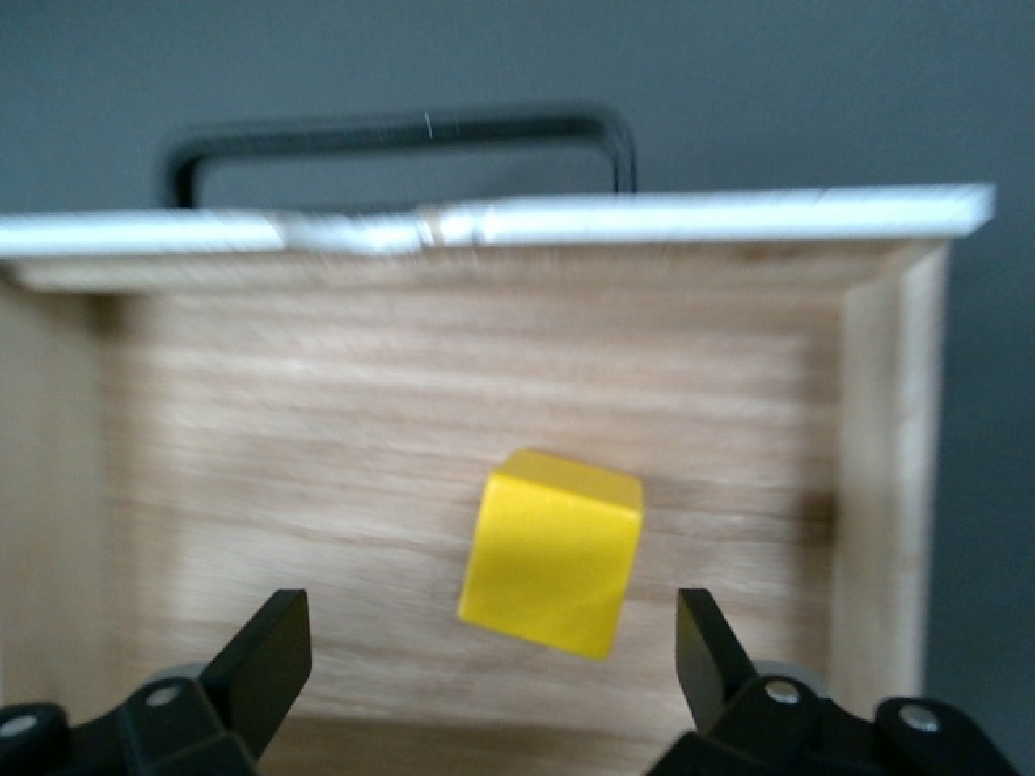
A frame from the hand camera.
**Question:** the spot where the black bar handle near [594, 125] is: what camera-relative move (left/right, up/down, forward/back) gets the yellow cube near [558, 521] there?
**Answer:** 1.3 centimetres to the right, then 12.7 centimetres up, then 1.4 centimetres forward.

**Question:** Does the yellow cube near [558, 521] measure over 2 centimetres across?
**Answer:** Yes.

